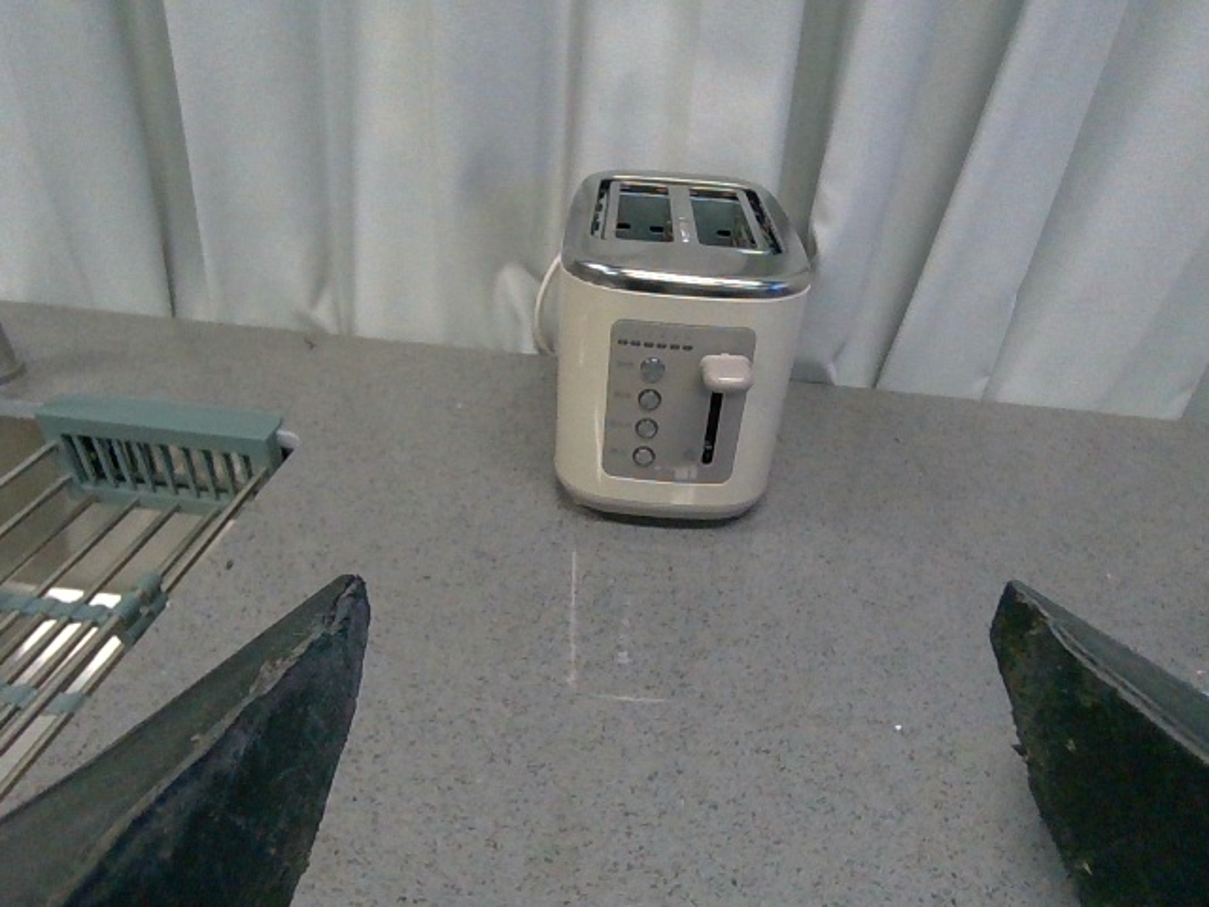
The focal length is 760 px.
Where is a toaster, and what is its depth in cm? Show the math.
Position in the image: (682, 274)
Opposite edges: (559, 334), (792, 358)
Size in the image = sqrt((792 - 559)^2 + (358 - 334)^2) = 234 px
Actual size: about 14.1 cm
Distance = focal length * actual size / size in the image = 760 * 14.1 / 234 = 45.8 cm
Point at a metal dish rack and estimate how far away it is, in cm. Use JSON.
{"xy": [133, 486], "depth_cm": 62.5}
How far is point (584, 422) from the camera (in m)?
0.47
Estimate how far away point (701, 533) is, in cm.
51.9
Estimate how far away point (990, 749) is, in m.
0.38
